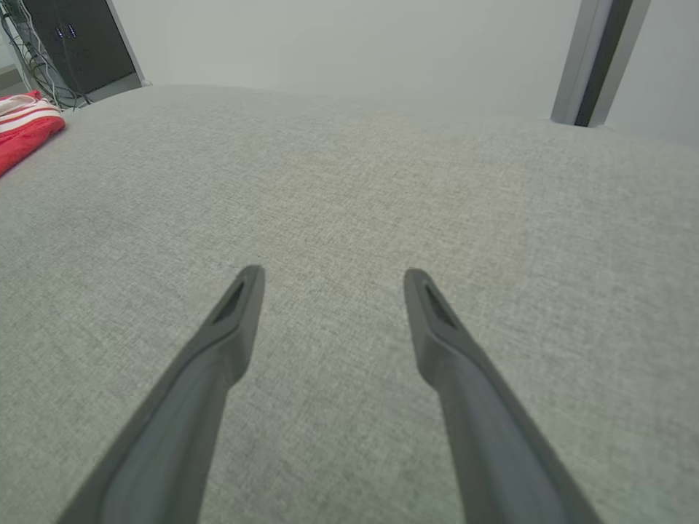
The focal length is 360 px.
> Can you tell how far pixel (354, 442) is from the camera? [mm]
Looks like 113 millimetres.
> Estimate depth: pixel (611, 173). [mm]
Maybe 213 millimetres.
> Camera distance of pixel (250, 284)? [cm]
Its depth is about 9.5 centimetres.
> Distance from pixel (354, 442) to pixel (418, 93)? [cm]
Somewhere around 61.4 centimetres.
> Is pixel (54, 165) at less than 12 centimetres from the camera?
No.
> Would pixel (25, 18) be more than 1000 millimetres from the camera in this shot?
Yes.
